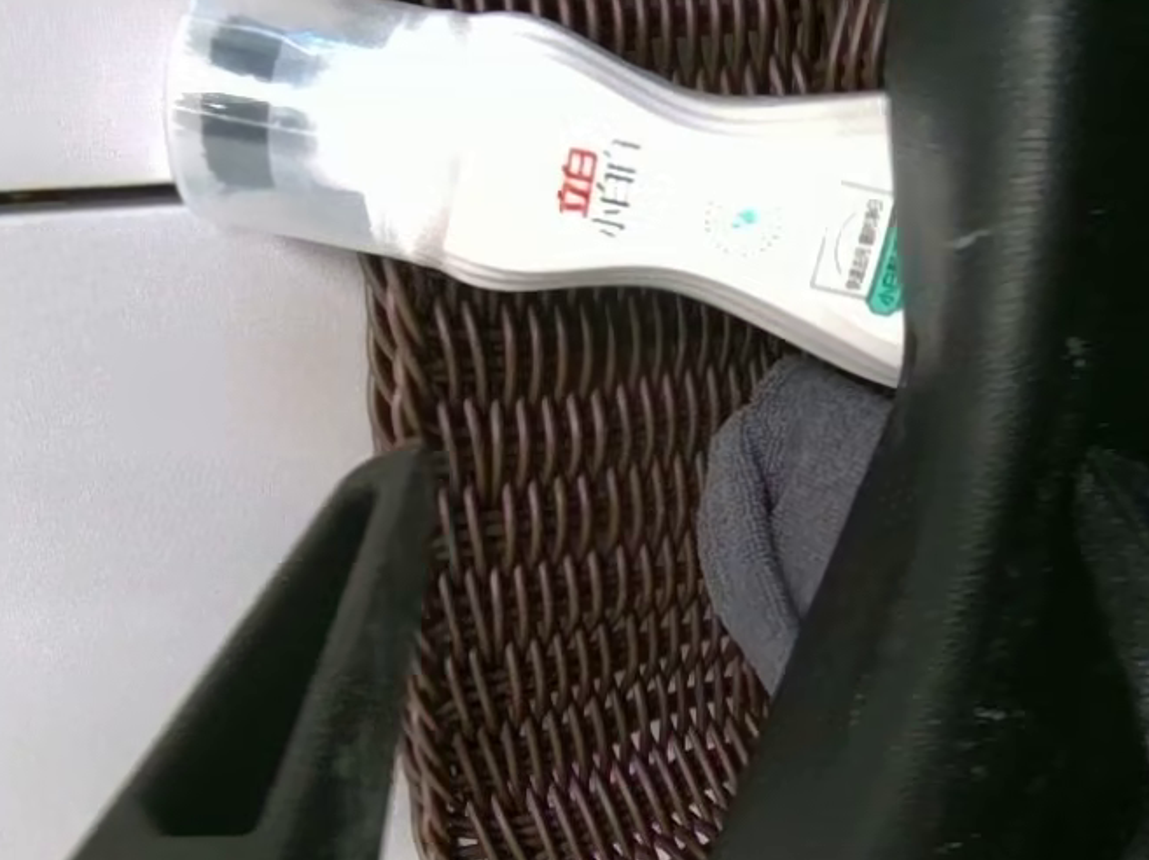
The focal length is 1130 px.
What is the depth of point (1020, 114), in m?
0.116
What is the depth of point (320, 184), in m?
0.178
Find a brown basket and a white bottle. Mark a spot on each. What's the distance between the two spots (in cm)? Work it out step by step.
Brown basket: pixel (583, 701), depth ~ 27.9 cm
White bottle: pixel (436, 138), depth ~ 17.0 cm
Offset in the image plane ~ 10.3 cm
Depth offset = 27.9 - 17.0 = 10.9 cm
Total distance = sqrt(offset in the image plane**2 + depth offset**2) = sqrt(10.3**2 + 10.9**2) = 15.0 cm
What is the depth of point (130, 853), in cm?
7.4
